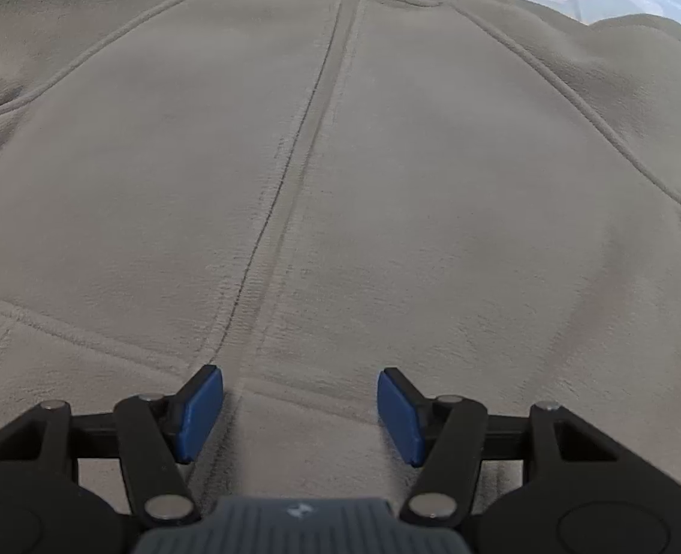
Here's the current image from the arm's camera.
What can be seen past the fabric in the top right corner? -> A small patch of a white or pale blue surface is visible there.
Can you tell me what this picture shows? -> A soft greyish-beige garment with a long central seam is spread out in front of a black robot gripper with blue fingertip pads.
Please give distance of the spot at pixel x=535, y=72 from the beige fleece zip hoodie located at x=340, y=154. Measure in inches. -> 5.9 in
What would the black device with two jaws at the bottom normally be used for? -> Gripping and picking things up
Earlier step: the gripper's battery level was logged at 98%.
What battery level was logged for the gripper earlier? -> The gripper's battery level was logged at 98%.
